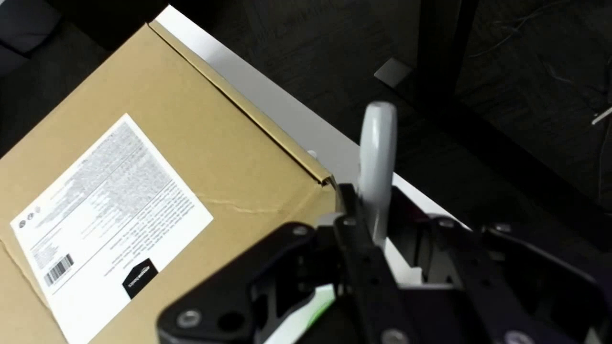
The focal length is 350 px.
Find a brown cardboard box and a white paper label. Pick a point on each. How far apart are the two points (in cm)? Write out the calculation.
Brown cardboard box: at (260, 184), depth: about 26.2 cm
White paper label: at (117, 215), depth: about 28.4 cm
Difference in the image plane: about 12.1 cm
Depth difference = 28.4 - 26.2 = 2.2 cm
Straight-line distance = sqrt(difference in the image plane^2 + depth difference^2) = sqrt(12.1^2 + 2.2^2) = 12.3 cm
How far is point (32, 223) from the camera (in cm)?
30.1
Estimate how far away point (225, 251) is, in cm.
25.2
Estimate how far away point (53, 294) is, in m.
0.27
